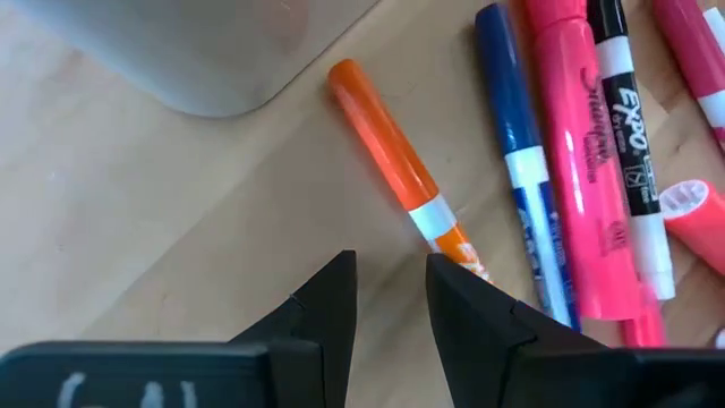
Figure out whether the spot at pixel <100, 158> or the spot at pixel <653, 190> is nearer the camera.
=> the spot at pixel <100, 158>
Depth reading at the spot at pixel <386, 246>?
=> Roughly 10.9 cm.
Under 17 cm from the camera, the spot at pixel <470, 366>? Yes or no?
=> Yes
